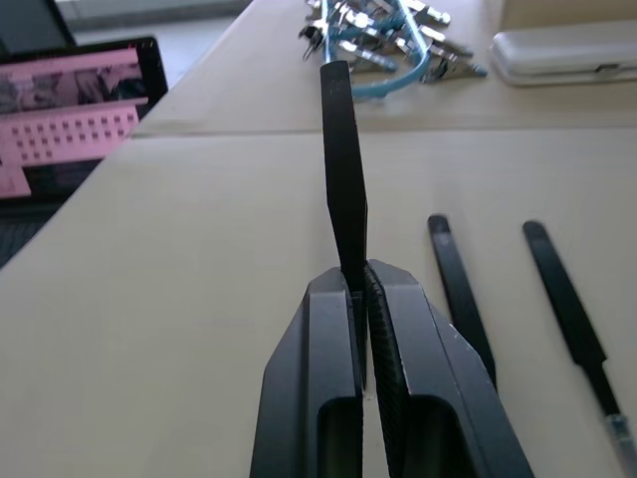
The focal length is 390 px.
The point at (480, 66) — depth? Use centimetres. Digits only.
27
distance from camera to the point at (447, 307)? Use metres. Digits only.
0.14
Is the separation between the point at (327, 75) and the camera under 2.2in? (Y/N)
N
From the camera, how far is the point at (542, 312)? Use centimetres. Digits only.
14
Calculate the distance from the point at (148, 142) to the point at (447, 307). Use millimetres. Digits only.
219
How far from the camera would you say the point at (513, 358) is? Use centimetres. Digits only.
13
